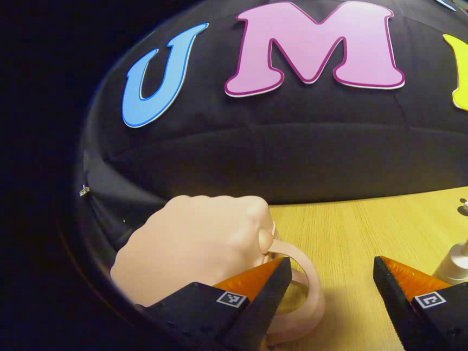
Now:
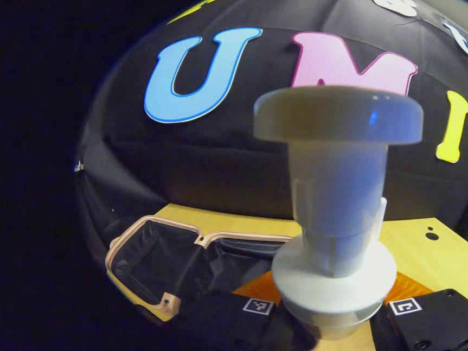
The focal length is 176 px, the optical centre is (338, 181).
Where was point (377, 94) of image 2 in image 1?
moved
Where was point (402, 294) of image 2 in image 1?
on the gripper
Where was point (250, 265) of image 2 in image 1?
hidden
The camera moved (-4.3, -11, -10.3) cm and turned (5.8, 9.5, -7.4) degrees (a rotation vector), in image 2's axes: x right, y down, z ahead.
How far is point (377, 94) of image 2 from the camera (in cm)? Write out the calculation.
Same point in image 1: it moved, so can't triangulate
Depth by eye ≈ 3.6 cm
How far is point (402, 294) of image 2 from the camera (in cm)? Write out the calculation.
Same point in image 1: it moves with the camera, so can't triangulate
Depth by eye ≈ 8.0 cm
